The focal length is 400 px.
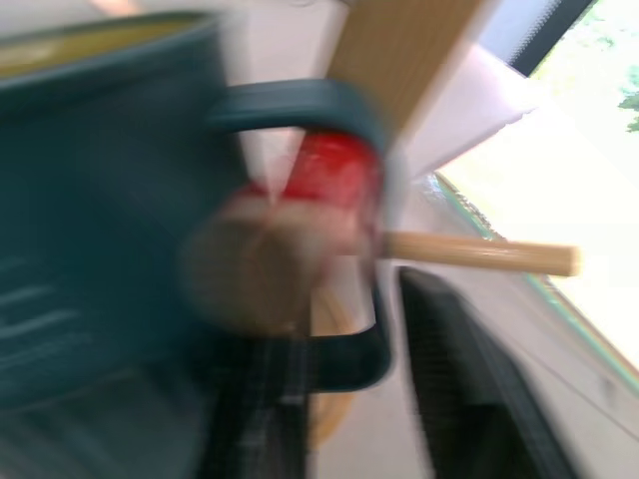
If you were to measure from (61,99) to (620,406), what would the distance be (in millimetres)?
354

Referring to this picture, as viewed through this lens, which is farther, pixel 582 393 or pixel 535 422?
pixel 582 393

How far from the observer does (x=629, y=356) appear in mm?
298

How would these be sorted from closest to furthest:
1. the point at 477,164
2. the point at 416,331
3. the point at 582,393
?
the point at 416,331, the point at 582,393, the point at 477,164

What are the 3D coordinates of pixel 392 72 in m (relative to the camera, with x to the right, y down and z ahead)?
(0.017, -0.036, 0.085)

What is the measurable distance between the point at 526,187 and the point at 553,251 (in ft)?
1.114

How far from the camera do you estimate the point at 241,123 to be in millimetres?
67

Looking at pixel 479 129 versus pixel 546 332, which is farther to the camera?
pixel 479 129

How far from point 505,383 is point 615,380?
0.969ft

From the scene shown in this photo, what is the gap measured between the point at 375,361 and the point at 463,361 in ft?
0.113

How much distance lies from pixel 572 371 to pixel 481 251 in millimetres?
244

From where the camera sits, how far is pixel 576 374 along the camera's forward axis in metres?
0.273

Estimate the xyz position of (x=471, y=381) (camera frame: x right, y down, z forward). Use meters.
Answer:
(0.026, 0.024, 0.065)

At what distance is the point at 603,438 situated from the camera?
25.2 centimetres

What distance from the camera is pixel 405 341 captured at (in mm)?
86

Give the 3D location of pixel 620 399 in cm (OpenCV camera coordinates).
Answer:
(21.4, 11.2, 27.2)

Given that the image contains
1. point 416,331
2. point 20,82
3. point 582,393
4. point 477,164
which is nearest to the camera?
point 20,82

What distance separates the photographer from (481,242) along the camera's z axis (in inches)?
3.77

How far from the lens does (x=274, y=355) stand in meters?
0.064

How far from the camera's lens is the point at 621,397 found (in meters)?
0.274

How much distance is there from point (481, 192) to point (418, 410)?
31.7cm

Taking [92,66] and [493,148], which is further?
[493,148]

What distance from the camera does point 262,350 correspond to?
2.53 inches
